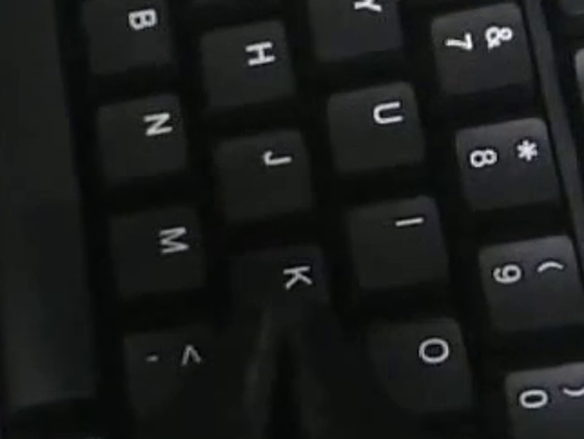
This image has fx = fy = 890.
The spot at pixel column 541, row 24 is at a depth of 14.8 cm.
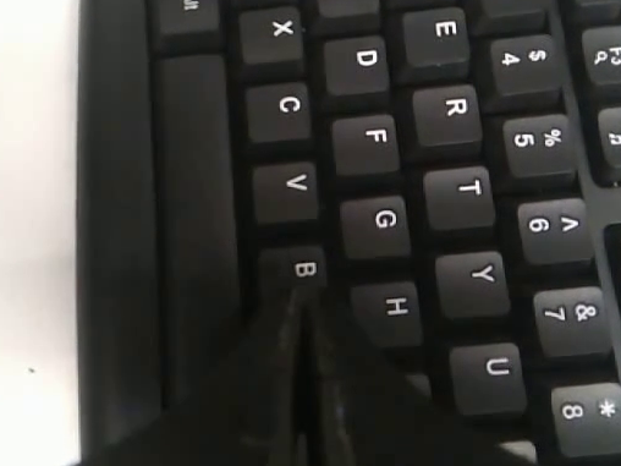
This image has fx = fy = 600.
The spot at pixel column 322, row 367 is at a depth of 8.6 cm.
